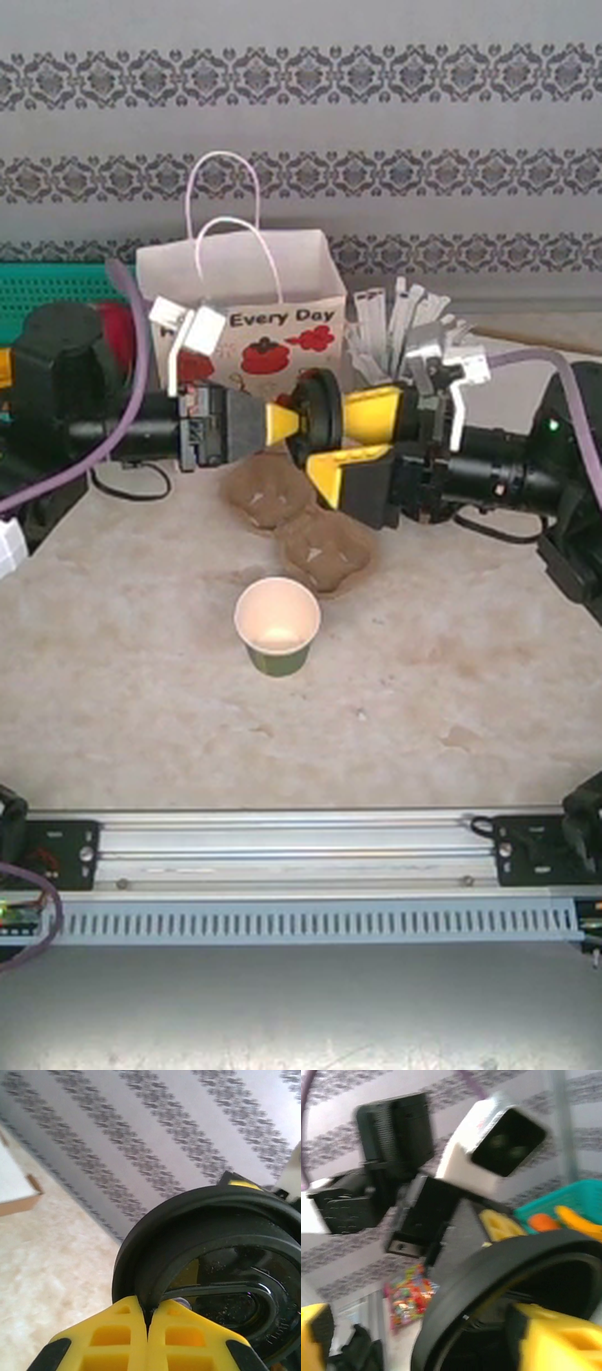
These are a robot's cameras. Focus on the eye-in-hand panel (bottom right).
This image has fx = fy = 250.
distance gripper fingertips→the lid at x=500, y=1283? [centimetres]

4.0

